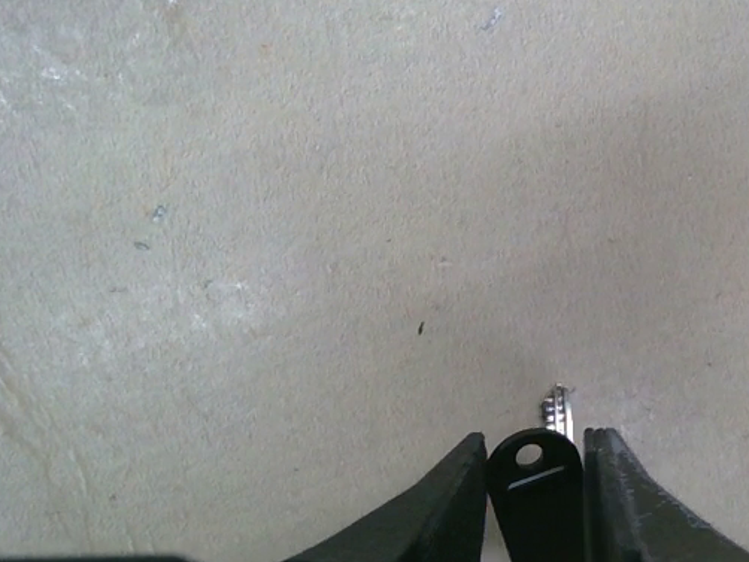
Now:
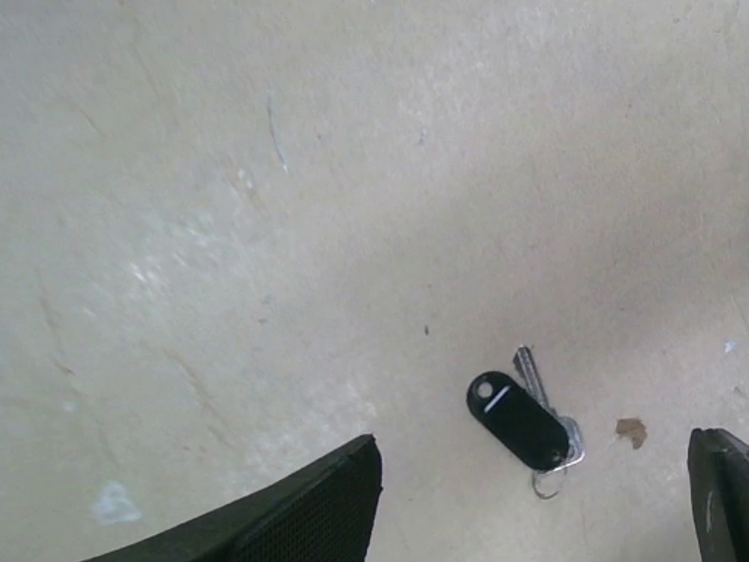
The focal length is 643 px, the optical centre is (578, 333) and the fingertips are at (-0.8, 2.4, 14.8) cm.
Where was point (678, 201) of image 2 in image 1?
out of view
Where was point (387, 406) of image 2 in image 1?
[327, 432]
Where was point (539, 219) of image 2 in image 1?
[632, 203]
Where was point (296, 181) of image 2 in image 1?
[260, 19]
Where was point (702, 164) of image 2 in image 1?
out of view
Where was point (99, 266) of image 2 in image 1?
out of view
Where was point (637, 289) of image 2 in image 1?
[737, 340]
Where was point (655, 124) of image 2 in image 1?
out of view
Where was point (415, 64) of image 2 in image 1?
out of view
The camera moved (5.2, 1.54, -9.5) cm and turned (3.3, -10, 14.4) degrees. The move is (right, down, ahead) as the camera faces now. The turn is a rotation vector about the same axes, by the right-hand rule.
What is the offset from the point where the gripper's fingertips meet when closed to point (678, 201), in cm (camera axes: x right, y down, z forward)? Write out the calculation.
Match in image 1: out of view, so can't triangulate
Estimated depth ≈ 27.0 cm
Right of the camera = (x - centre x) × depth / focal length = (678 - 578) × 27.0 / 643 = 4.2 cm
Down from the camera = (y - centre y) × depth / focal length = (201 - 333) × 27.0 / 643 = -5.5 cm
From the fingertips = (right, down, depth) - fingertips = (4.2, -5.5, 27.0) - (-0.8, 2.4, 14.8) = (5.0, -7.9, 12.2) cm
Between the fingers? no
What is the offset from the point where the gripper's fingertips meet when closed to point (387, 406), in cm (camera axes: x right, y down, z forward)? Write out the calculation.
Match in image 1: (327, 432)
Lens distortion: small
Without the rotation = (327, 432) rotated by (-3.3, 10, -14.4) degrees = (481, 508)
Disparity in y = 508 - 406 = 102 px
Pixels from centre = 508 - 333 = 175 px
Depth = (focal length × move down - pixels from centre × move ahead) / disparity = (643 × 1.54 - 175 × (-9.5)) / 102 = (990.22 - (-1662.5)) / 102 = 2652.72 / 102 = 26.0 cm
Right of the camera = (x - centre x) × depth / focal length = (387 - 578) × 26.0 / 643 = -7.7 cm
Down from the camera = (y - centre y) × depth / focal length = (406 - 333) × 26.0 / 643 = 3.0 cm
From the fingertips = (right, down, depth) - fingertips = (-7.7, 3.0, 26.0) - (-0.8, 2.4, 14.8) = (-6.9, 0.6, 11.2) cm
Between the fingers? no
